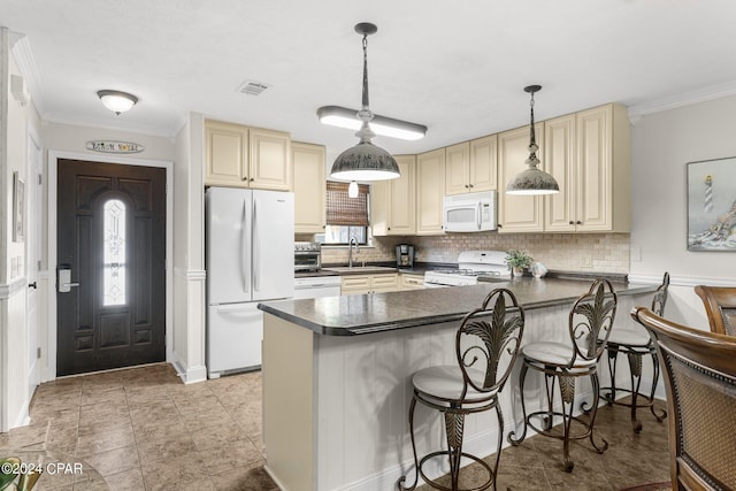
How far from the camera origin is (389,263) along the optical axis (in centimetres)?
590

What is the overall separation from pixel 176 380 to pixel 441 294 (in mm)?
2629

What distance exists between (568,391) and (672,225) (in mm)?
1915

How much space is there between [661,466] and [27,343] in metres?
4.13

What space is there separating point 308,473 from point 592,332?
62.6 inches

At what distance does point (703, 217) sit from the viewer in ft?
10.2

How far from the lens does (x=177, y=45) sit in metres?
2.44

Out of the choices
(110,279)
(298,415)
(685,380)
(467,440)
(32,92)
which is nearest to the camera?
(685,380)

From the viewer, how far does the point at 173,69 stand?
2.78 meters

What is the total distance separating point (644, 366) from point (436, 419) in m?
2.31

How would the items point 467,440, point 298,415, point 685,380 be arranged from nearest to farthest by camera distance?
1. point 685,380
2. point 298,415
3. point 467,440

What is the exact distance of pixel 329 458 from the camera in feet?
6.07

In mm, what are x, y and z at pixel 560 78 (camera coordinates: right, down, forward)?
(1345, -1164, 2910)

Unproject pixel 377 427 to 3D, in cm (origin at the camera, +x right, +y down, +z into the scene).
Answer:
(5, 87, 200)

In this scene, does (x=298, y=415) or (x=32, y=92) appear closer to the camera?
(x=298, y=415)

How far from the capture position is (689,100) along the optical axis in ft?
10.4

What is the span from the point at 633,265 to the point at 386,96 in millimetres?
2500

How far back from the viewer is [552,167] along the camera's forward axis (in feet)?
12.4

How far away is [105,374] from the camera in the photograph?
3.93 metres

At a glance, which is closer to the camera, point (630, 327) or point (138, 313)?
point (630, 327)

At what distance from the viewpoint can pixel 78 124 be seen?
389 cm

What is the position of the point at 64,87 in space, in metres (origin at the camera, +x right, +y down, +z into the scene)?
(-2.28, -1.18, 3.13)

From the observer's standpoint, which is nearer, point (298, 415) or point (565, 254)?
point (298, 415)
